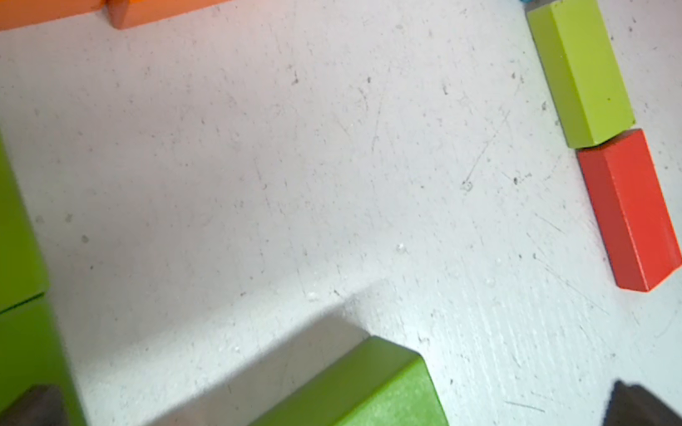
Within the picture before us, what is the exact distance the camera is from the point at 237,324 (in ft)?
0.573

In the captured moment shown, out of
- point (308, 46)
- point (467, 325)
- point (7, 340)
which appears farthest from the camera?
point (467, 325)

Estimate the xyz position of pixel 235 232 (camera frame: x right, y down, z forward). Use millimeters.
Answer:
(-32, 5, 174)

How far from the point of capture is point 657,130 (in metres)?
0.272

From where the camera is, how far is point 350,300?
0.193 m

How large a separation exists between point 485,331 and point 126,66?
15.4cm

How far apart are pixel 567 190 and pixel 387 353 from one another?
113 millimetres

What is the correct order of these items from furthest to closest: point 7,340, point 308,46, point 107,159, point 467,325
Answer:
point 467,325, point 308,46, point 107,159, point 7,340

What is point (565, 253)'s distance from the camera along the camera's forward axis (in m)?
0.241

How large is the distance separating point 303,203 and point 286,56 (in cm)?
4.5

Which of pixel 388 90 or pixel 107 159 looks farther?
pixel 388 90

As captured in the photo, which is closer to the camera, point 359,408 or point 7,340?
point 7,340

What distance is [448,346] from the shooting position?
0.695 ft

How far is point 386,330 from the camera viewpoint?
0.655 ft

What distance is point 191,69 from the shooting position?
16.5cm

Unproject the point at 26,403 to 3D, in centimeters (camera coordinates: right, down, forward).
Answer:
(-4.9, 2.7, 9.3)

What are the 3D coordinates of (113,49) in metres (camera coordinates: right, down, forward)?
(-0.066, -0.044, 0.154)

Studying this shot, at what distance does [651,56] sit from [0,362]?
11.38 inches

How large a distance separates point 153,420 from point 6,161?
0.261 feet

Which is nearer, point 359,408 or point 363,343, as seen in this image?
point 359,408

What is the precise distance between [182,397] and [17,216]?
2.77 inches

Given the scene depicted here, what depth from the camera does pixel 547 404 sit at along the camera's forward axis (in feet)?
0.771

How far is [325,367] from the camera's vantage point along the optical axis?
18.9 cm
